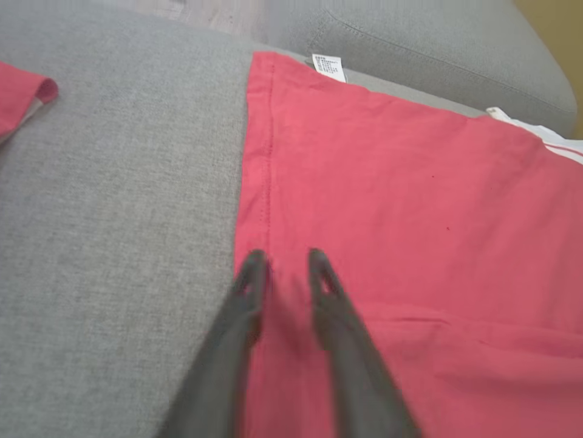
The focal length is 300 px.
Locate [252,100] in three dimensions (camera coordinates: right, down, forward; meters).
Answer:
(-0.026, -0.079, 0.200)

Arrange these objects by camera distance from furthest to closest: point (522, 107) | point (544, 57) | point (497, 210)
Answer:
point (544, 57), point (522, 107), point (497, 210)

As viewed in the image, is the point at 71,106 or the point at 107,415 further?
the point at 71,106

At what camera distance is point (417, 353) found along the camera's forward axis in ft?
0.427

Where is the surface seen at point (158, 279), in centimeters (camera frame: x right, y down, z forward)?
(-5.7, 2.6, 12.5)

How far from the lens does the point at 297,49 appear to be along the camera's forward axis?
45.9 centimetres

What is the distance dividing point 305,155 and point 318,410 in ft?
0.451

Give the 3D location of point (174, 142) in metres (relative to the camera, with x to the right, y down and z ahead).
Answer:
(-0.065, -0.043, 0.166)

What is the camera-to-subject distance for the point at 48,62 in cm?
17.4

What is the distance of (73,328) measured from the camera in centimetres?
10.8

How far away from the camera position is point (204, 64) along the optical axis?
0.699ft

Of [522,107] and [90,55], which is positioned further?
[522,107]

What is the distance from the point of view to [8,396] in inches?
3.62

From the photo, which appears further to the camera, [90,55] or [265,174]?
[90,55]

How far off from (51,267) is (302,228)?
0.368 ft

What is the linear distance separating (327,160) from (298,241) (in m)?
0.066

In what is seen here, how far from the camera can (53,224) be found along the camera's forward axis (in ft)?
0.409

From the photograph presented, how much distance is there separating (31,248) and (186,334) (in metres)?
0.075

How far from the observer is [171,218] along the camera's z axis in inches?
5.56

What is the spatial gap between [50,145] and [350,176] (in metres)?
0.165

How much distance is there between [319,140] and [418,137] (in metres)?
0.087

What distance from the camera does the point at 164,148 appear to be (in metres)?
0.162

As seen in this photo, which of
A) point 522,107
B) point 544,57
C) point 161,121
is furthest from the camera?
point 544,57
